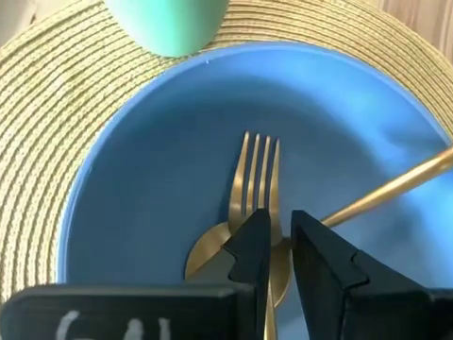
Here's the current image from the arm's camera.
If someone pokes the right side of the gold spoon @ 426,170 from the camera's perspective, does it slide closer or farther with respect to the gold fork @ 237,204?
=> closer
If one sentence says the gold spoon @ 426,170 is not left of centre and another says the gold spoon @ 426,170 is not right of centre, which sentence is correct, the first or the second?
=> the first
